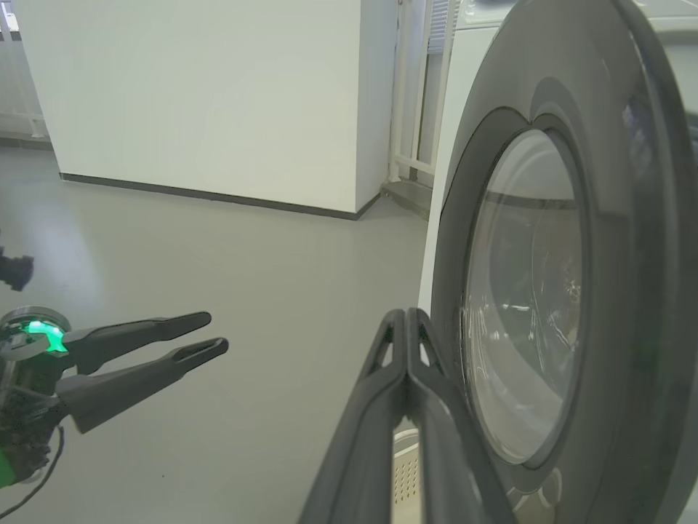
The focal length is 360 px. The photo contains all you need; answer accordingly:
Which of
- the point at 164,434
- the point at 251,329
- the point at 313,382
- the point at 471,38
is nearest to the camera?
the point at 471,38

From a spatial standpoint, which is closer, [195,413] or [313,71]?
[195,413]

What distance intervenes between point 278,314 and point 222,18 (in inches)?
46.19

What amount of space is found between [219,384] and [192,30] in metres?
1.374

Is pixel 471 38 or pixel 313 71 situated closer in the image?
pixel 471 38

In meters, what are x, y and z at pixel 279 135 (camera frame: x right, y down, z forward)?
(-0.285, -0.531, 1.543)

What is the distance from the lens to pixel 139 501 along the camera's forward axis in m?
0.577

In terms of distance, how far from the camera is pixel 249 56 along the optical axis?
143.4cm

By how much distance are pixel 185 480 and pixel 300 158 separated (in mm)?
1244

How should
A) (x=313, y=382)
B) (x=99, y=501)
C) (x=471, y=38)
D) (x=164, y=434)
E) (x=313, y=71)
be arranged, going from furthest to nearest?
(x=313, y=71)
(x=313, y=382)
(x=164, y=434)
(x=99, y=501)
(x=471, y=38)

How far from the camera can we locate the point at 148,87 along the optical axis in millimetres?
1582

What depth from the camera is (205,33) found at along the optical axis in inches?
56.53

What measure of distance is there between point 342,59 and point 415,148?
0.555m

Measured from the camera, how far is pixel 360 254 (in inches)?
51.75

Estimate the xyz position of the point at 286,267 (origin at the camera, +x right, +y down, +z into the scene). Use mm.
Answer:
(-204, 19, 1226)

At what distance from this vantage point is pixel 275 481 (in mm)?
597

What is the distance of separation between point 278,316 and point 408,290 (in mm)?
392

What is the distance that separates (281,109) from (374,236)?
64.3 centimetres

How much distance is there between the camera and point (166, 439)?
67.4cm

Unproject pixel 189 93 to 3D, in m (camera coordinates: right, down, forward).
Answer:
(-0.656, -0.698, 1.554)

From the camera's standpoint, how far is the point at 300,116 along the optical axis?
148.6cm

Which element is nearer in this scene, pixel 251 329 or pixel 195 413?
pixel 195 413

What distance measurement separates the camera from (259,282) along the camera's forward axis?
1.143 m
